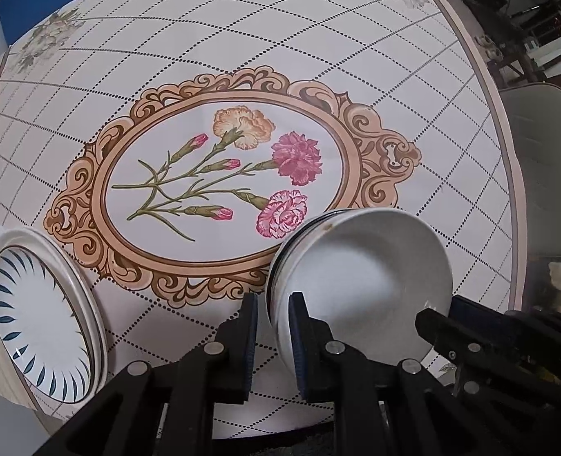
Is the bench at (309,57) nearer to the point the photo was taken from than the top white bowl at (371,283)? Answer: no
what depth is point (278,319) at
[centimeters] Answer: 13.6cm
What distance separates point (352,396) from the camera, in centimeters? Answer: 5.4cm
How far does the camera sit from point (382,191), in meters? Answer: 0.224m
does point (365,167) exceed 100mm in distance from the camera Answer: yes
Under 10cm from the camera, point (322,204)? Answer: no
